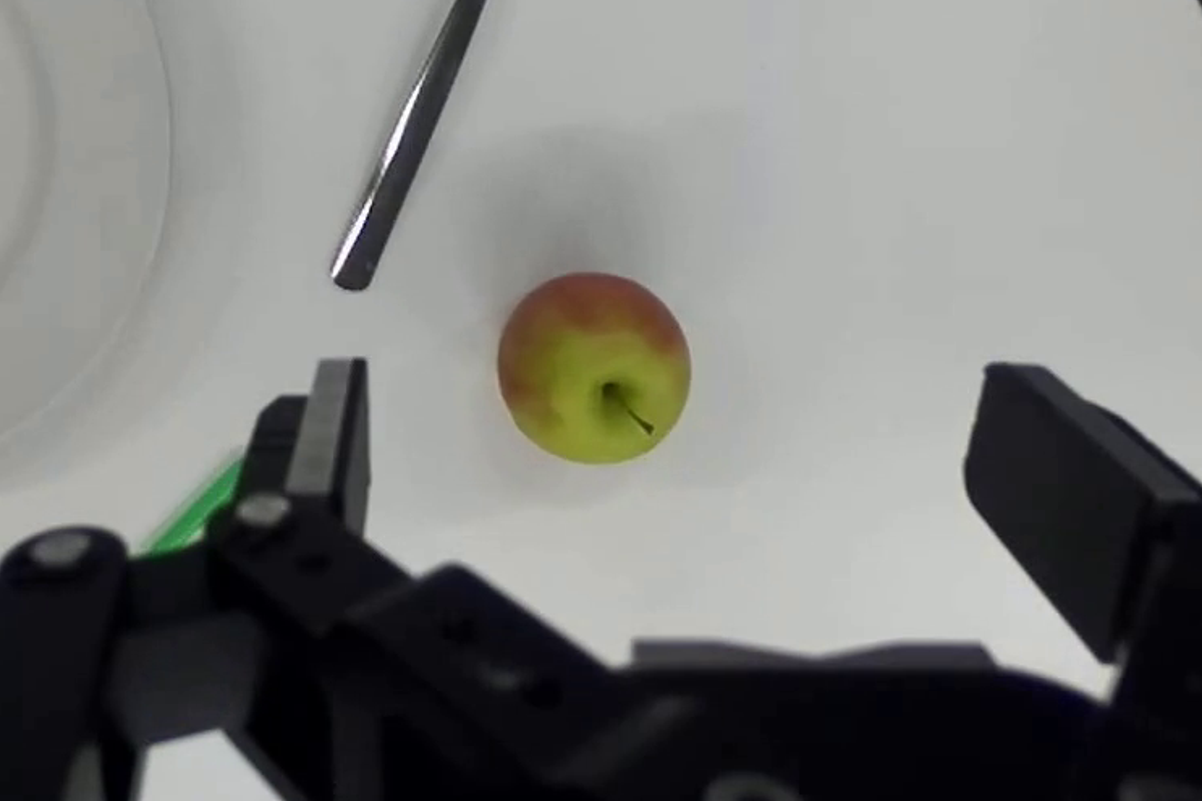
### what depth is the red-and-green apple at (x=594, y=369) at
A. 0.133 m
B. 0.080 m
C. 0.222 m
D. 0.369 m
D.

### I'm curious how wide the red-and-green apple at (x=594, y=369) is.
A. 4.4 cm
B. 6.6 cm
B.

